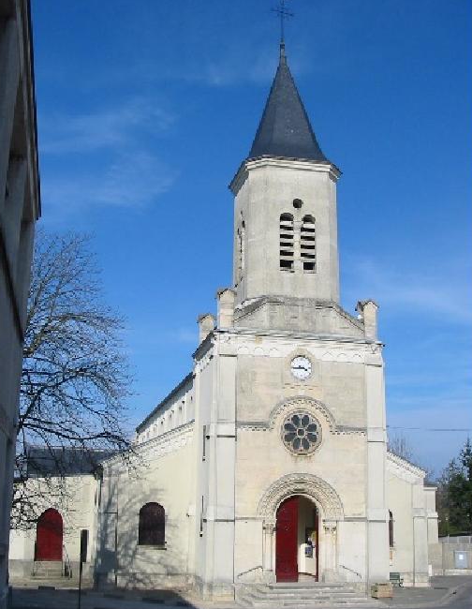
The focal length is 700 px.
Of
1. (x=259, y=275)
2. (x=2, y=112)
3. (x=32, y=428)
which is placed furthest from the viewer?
(x=259, y=275)

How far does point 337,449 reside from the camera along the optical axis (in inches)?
1018

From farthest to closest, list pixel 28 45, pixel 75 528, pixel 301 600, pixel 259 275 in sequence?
pixel 75 528
pixel 259 275
pixel 301 600
pixel 28 45

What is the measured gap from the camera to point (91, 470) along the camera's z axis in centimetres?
3418

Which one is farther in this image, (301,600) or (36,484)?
(36,484)

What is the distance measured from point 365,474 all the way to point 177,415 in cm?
1368

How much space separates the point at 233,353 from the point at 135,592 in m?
9.29

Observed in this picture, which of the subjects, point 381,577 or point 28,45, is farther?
point 381,577

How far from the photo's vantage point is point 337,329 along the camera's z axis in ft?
89.5

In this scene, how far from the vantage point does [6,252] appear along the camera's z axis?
9.72 m

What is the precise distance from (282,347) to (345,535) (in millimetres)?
7118

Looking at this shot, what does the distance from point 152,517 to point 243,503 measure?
419cm

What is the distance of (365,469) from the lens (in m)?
25.9

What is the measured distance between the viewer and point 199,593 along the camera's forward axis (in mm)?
24650

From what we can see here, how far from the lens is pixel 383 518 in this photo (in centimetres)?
2540

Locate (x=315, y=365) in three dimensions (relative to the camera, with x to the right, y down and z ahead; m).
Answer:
(3.00, 2.32, 26.51)

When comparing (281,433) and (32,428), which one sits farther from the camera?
(281,433)

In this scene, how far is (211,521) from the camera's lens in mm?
24218

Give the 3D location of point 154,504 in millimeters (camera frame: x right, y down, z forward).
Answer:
(-3118, 7697, 26940)

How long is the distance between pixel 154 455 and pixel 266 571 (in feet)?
20.4

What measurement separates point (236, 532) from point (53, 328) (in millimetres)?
10208

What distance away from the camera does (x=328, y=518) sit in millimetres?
25276

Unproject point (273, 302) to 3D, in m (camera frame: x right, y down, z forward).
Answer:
(1.45, -0.09, 26.79)
